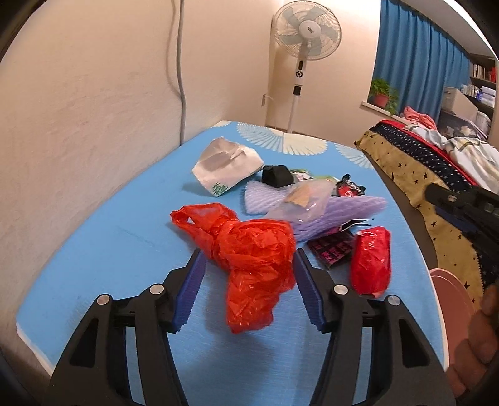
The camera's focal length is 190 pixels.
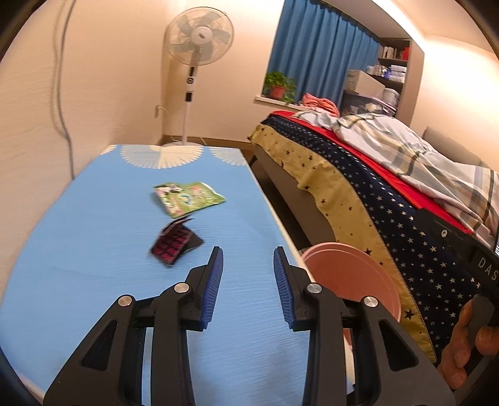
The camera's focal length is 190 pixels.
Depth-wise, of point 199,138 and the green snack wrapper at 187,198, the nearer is the green snack wrapper at 187,198.
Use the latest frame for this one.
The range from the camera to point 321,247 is 38 centimetres.
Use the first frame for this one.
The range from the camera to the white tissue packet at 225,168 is 25 centimetres.
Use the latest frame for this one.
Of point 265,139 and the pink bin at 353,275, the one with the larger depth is point 265,139.
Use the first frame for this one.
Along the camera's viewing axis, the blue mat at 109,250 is 17 centimetres out.
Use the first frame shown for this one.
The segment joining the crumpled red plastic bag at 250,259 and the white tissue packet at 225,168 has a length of 16 centimetres.
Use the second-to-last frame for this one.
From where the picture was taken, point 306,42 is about 83 centimetres away.
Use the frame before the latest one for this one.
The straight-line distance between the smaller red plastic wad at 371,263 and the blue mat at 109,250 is 28 centimetres.
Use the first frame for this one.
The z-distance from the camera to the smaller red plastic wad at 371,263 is 16 centimetres.
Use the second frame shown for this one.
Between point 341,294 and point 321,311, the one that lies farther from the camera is point 341,294.
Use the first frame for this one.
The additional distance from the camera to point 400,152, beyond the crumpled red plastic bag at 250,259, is 49 centimetres.
